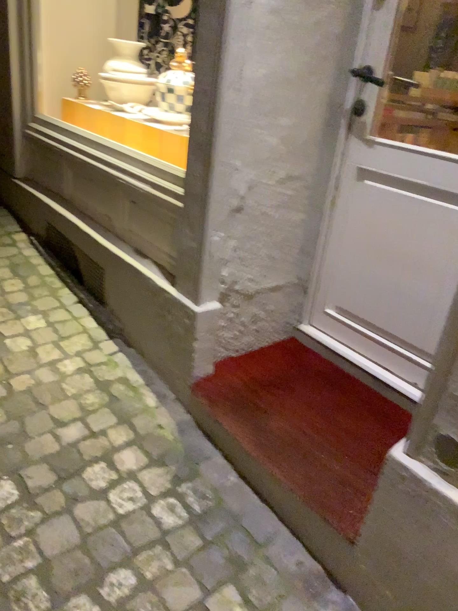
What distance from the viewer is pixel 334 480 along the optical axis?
1.39 metres

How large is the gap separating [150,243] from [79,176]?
2.22 ft

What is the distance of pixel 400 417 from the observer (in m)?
1.64

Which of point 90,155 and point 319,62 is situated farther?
point 90,155

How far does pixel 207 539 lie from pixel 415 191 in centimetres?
119

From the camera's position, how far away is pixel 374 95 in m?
1.65

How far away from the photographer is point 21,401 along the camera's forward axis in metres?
1.67

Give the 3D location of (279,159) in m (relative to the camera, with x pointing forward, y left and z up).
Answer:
(1.62, -0.16, 0.44)

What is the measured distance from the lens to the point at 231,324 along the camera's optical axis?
1.80m

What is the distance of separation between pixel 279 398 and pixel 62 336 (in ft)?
2.91

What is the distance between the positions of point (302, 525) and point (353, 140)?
122 cm

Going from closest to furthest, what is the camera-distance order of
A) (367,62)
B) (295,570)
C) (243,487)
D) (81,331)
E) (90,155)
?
1. (295,570)
2. (243,487)
3. (367,62)
4. (81,331)
5. (90,155)

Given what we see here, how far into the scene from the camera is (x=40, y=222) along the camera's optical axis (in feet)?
8.55

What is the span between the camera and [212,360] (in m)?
1.80

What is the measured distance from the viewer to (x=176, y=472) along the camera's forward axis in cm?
152

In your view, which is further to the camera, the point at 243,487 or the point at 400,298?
the point at 400,298

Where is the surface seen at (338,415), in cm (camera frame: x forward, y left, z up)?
(163, -36, -37)

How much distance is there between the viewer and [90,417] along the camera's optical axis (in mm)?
1656

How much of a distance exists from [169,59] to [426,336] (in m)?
2.14

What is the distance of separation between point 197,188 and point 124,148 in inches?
26.9

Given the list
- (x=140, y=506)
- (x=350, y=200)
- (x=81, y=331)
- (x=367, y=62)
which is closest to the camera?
(x=140, y=506)

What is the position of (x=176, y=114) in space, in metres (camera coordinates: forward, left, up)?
(2.03, 0.21, 0.74)

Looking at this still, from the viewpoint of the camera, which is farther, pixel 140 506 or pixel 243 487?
pixel 243 487
